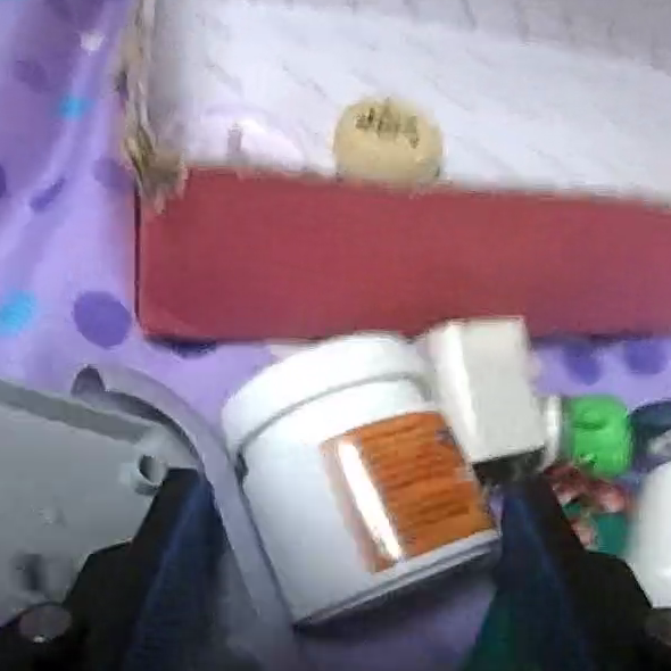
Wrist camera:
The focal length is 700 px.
What's the grasp width for the white jar at x=357, y=481? Use m. -> 0.035 m
distance camera the white jar at x=357, y=481
Use m. -> 0.105 m
